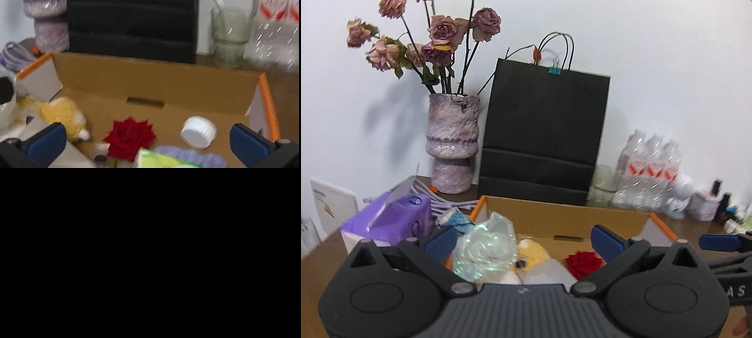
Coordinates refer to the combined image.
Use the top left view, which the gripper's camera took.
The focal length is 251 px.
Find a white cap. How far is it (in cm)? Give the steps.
Location: (199, 131)
Edge pixels: (183, 124), (214, 140)
Size in pixels = √((214 - 183)² + (140 - 124)²) = 35 px
True size ≈ 4.1 cm
Distance from the camera = focal length × true size / size in pixels = 251 × 4.1 / 35 = 29.4 cm
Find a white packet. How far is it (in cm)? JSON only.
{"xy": [72, 166], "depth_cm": 21.6}
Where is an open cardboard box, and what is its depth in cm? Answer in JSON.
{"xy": [158, 80], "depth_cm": 36.2}
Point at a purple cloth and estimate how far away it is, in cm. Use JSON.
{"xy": [210, 161], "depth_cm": 25.7}
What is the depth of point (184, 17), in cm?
42.0
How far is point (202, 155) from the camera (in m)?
0.270
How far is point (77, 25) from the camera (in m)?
0.490
